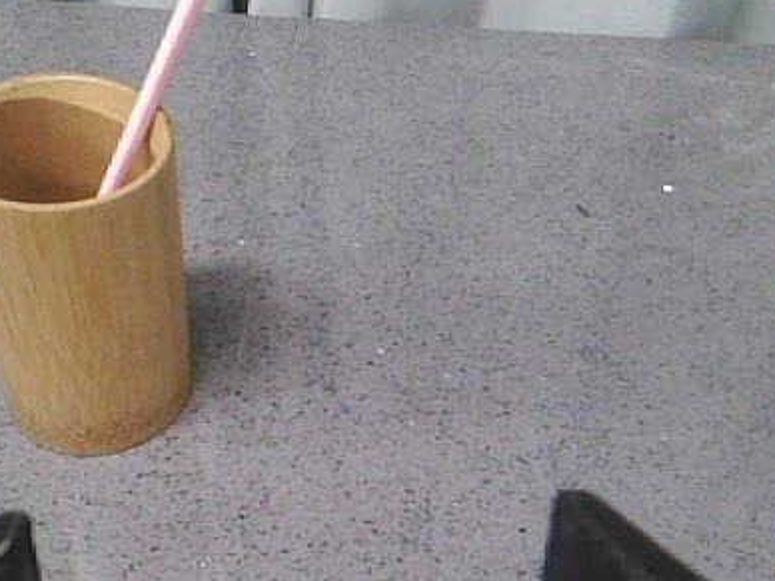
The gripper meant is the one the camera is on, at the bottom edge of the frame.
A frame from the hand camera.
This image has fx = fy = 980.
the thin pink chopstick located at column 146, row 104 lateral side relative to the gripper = left
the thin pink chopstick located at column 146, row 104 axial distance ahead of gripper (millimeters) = 244
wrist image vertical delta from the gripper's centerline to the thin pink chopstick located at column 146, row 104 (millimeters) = up: 17
